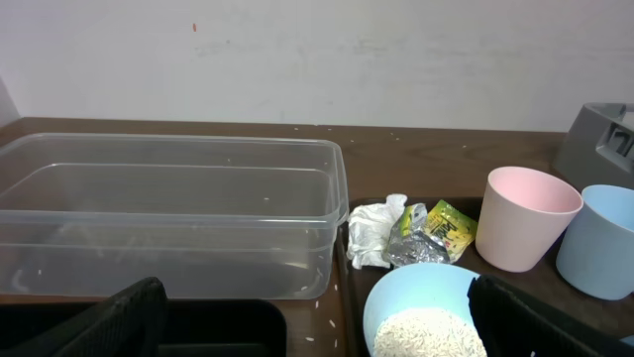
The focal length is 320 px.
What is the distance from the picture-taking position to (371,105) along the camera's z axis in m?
0.60

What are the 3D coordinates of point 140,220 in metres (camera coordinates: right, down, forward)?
(-0.124, 0.029, 0.221)

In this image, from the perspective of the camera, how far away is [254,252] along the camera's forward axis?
0.805 feet

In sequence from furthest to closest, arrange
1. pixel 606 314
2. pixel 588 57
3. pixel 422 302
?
pixel 588 57
pixel 606 314
pixel 422 302

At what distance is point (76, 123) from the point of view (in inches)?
23.10

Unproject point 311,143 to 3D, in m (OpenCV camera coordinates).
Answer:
(-0.008, -0.037, 0.330)

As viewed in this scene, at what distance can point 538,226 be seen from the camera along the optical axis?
0.876 ft

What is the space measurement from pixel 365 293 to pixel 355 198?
14.7 cm

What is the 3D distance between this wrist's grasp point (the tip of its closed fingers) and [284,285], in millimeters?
185

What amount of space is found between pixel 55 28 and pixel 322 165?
534mm

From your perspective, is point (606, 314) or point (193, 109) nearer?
point (606, 314)

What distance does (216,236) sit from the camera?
0.23 m

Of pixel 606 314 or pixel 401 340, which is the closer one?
pixel 401 340

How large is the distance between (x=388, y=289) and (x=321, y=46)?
0.43 meters

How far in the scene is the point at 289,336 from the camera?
0.829ft

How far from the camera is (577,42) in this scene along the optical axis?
0.54 metres

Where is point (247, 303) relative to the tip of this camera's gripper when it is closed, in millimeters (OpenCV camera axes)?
(-50, 54, 130)

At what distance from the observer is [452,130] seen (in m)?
0.62

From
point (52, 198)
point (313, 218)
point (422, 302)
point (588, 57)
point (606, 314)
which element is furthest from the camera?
point (588, 57)

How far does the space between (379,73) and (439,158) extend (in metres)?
0.18

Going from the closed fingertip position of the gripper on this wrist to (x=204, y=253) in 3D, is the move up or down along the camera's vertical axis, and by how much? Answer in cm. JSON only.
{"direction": "down", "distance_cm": 2.3}

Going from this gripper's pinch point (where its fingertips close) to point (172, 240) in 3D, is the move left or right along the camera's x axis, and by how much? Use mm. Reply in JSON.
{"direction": "left", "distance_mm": 108}

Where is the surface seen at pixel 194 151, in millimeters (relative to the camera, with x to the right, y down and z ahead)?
(-131, -29, 337)

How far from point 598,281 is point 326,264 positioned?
9.36 inches

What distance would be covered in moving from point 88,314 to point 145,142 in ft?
0.99

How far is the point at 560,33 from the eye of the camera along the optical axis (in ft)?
1.75
